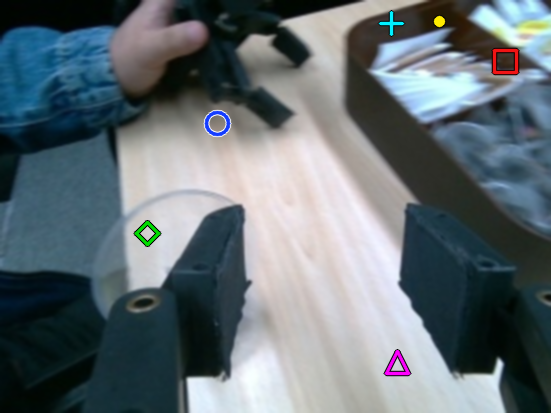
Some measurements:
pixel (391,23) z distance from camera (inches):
12.6
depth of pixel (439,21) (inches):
13.2
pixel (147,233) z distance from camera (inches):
7.3
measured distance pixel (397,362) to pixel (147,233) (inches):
6.1
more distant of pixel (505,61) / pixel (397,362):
pixel (505,61)
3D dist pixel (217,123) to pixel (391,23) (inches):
7.0
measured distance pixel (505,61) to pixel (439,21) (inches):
2.9
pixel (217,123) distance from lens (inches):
13.7
